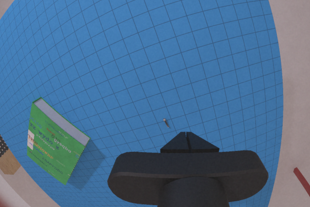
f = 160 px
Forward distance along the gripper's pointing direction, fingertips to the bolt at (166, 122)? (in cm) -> 7.1
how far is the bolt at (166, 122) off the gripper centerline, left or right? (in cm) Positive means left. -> +2.7
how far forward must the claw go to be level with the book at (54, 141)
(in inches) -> 1.7
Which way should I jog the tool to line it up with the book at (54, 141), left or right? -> left
